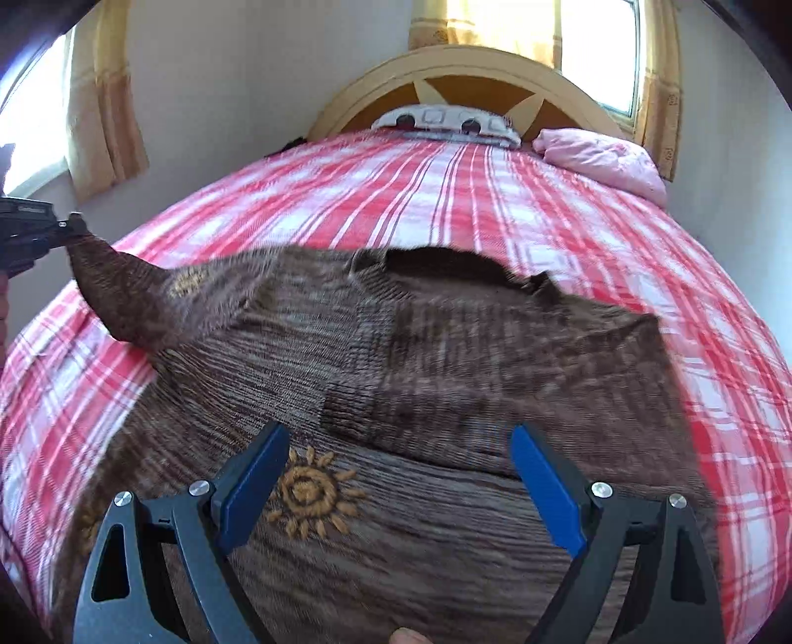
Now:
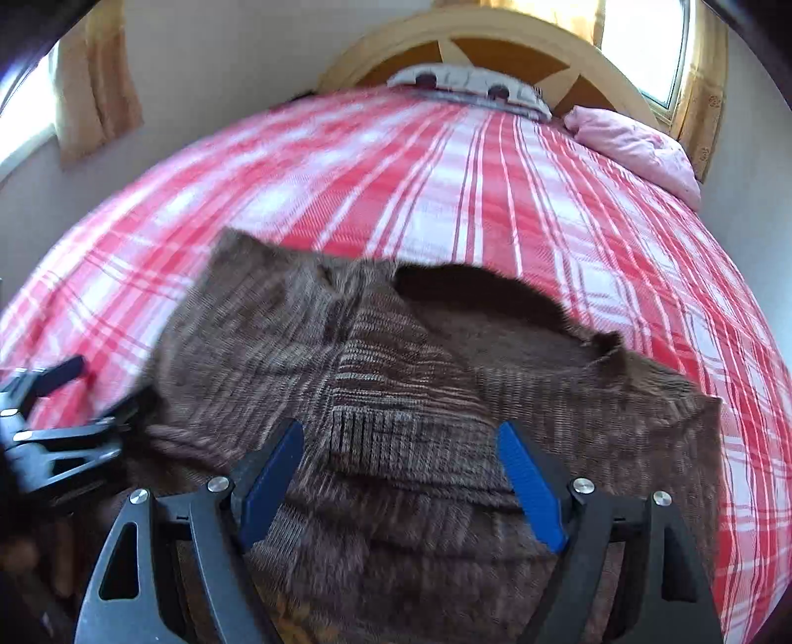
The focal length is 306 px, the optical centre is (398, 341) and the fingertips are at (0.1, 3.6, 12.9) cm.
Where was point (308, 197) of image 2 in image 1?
[317, 219]
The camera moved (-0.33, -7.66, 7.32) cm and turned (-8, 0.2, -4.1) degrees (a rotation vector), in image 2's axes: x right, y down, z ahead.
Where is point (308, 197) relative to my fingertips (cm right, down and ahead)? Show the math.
Same point in image 1: (317, 219)
Lens distortion: significant, but it mostly cancels in the depth
Without the rotation = (317, 219) rotated by (8, -0.2, 4.1) degrees = (321, 160)
Parallax in y = 160 - 197 = -37 px
Pixels from centre = 160 - 341 = -181 px
Depth = (focal length * move down - pixels from centre * move ahead) / parallax = (306 * (-7.66) - (-181) * 7.32) / (-37) = (-2343.96 - (-1324.92)) / (-37) = -1019.04 / (-37) = 27.5 cm
Right of the camera ≈ -9.2 cm
Down from the camera ≈ -14.6 cm
From the fingertips = (right, down, depth) - fingertips = (-9.2, -14.6, 27.5) - (0.1, 3.6, 12.9) = (-9.3, -18.2, 14.6) cm
Would the fingertips close on that exact spot? no
